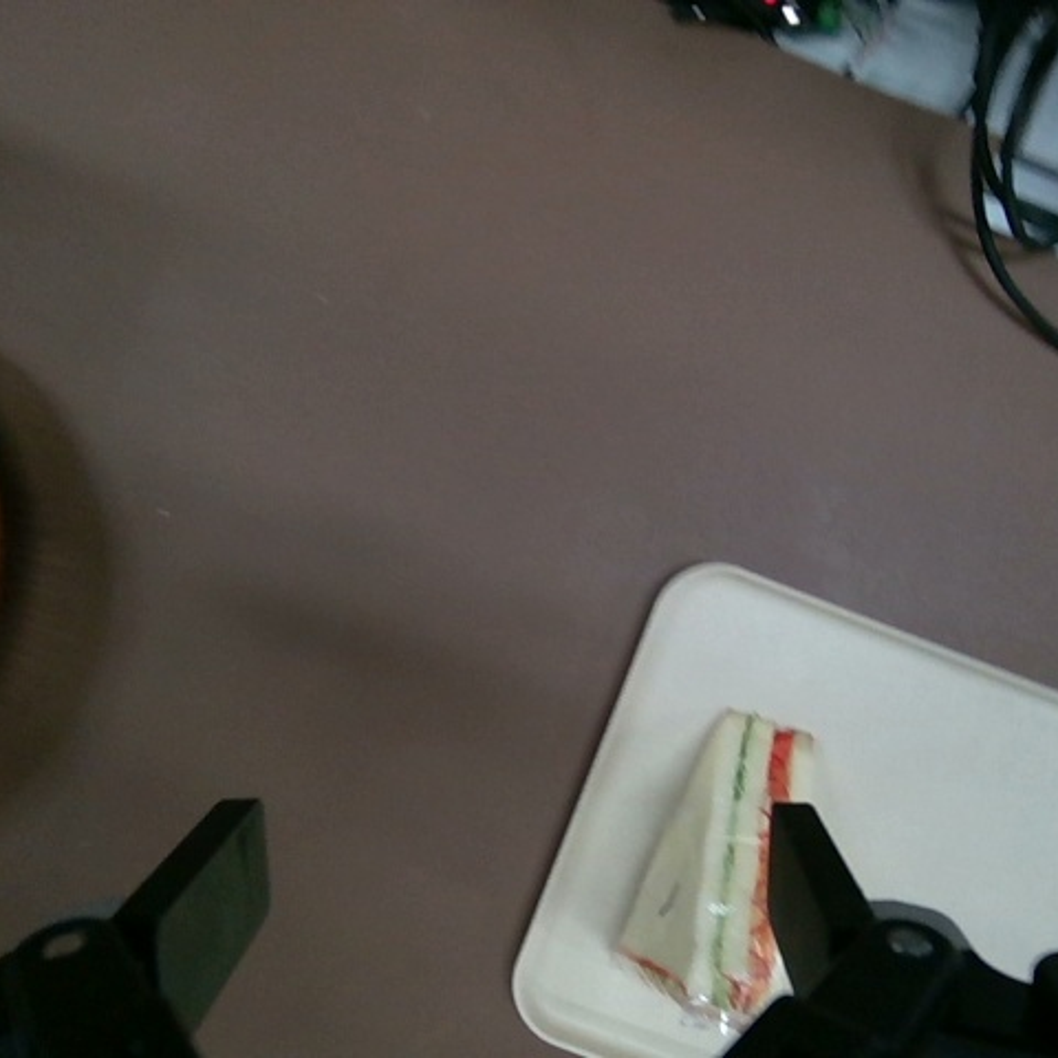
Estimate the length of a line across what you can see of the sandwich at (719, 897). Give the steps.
Actual size ~ 14.3 cm
Endpoints: (678, 1001), (786, 731)
Apparent size = sqrt((786 - 678)**2 + (1001 - 731)**2) = 291 px
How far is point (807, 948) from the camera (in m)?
0.12
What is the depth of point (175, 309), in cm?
45.1
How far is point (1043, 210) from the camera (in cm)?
45.6
